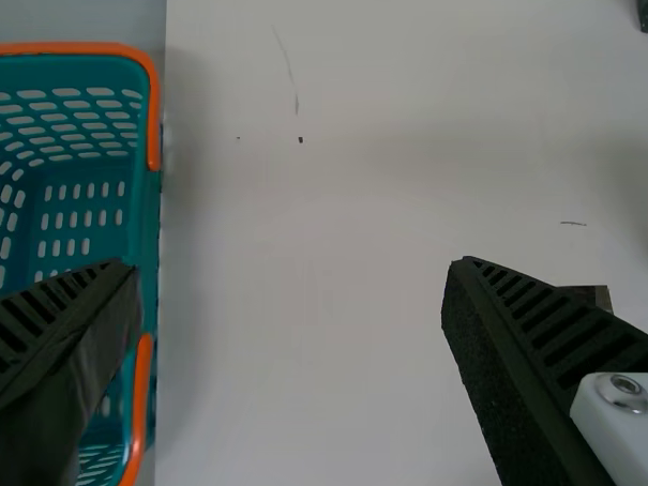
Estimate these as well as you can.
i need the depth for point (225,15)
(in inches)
16.5 in.
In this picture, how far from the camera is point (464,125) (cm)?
39.6 cm.
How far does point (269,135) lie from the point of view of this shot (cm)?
38.9 cm.
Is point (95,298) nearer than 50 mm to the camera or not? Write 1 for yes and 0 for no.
0
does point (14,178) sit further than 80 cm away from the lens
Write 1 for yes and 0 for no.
0
